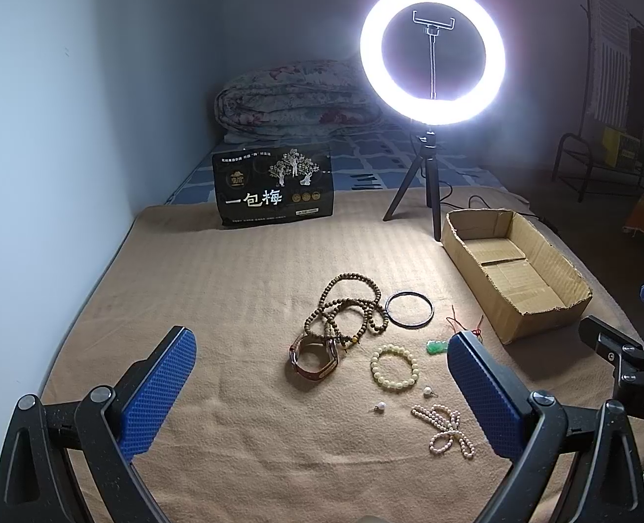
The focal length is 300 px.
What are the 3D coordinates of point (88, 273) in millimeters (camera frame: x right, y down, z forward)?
(-437, 30, 445)

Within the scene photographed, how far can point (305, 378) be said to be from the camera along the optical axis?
331 millimetres

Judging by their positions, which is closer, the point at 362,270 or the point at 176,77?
the point at 362,270

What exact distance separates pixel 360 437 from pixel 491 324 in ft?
0.77

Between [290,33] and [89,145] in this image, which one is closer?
[89,145]

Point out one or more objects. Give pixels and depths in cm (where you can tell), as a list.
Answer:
- black snack bag (274,188): 57.7 cm
- pale bead bracelet (394,368)
- tan blanket (229,289): 45.6 cm
- folded quilt (293,99): 109.9 cm
- brown bead necklace (347,308)
- dark bangle (410,309)

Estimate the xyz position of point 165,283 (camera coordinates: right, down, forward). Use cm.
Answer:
(-26.4, 4.0, 46.5)

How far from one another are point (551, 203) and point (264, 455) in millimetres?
1836

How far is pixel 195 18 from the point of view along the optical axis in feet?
2.69

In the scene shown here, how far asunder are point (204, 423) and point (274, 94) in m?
1.17

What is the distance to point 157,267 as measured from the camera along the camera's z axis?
0.50m

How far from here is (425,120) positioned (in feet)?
1.54

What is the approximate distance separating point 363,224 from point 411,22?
395mm

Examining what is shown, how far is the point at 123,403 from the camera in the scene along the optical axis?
2.45 inches

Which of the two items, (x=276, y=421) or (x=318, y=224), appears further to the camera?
(x=318, y=224)

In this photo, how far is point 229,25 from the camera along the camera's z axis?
1.13m

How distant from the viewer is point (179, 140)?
0.85 meters

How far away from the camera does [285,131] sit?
1169mm
